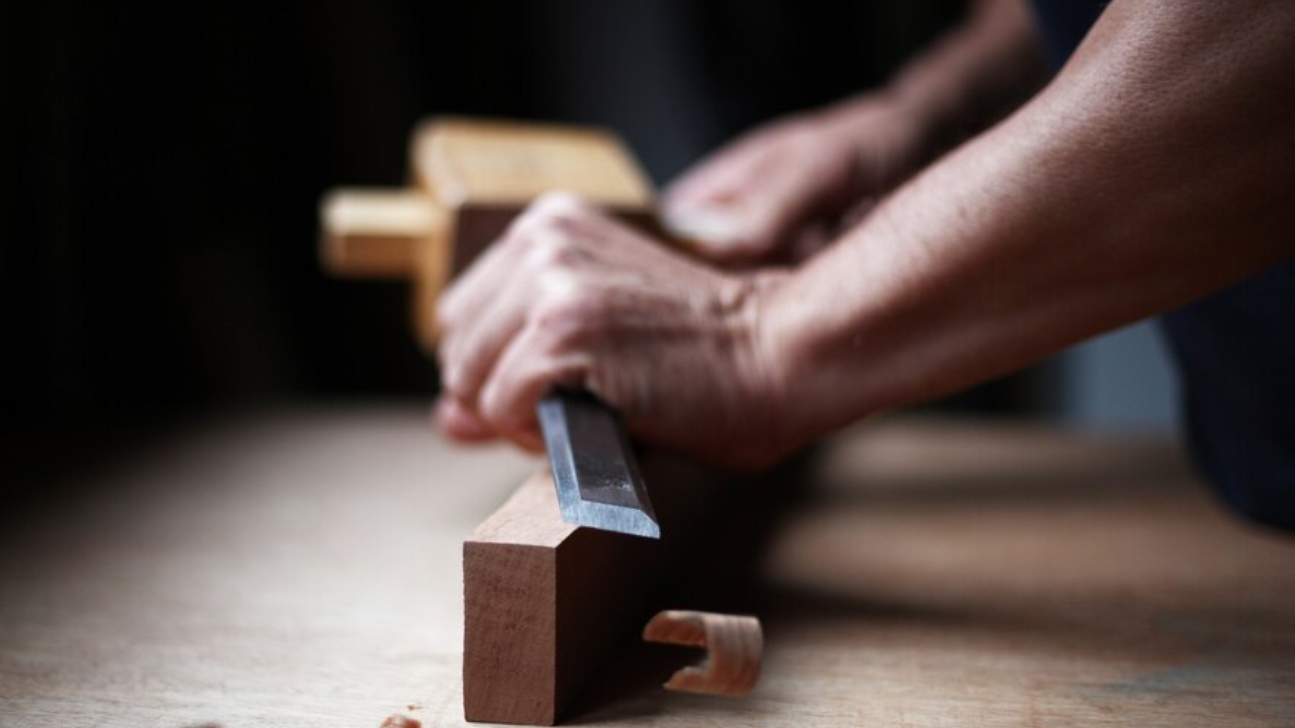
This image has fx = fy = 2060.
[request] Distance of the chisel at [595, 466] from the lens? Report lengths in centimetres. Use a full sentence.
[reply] The picture puts the chisel at [595, 466] at a depth of 56.1 centimeters.
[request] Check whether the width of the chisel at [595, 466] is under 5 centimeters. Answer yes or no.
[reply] yes
